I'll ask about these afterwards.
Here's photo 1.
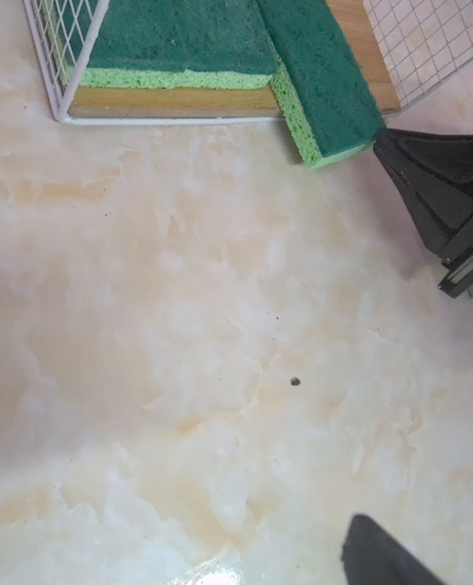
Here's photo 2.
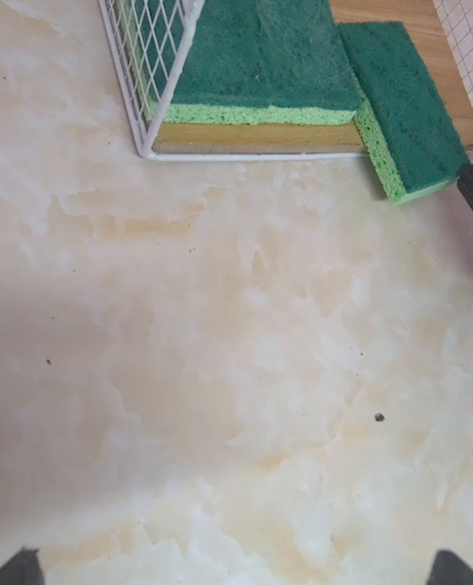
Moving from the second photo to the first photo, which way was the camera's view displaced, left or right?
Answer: right
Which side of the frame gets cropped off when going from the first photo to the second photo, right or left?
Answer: right
